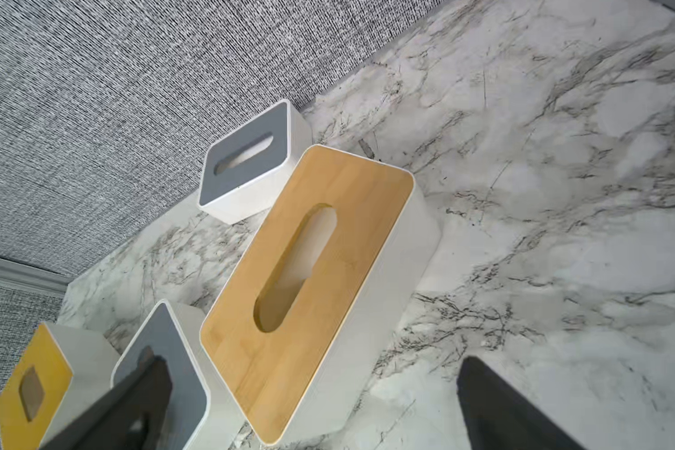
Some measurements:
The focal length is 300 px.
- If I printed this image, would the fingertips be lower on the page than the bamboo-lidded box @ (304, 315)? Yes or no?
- Yes.
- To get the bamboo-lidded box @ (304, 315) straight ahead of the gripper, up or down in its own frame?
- Go down.
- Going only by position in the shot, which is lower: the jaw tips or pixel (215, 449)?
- Pixel (215, 449) is lower in the shot.
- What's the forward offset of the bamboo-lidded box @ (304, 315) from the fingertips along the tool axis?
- That'd be 11.3 cm.
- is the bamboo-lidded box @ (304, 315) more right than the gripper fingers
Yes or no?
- no
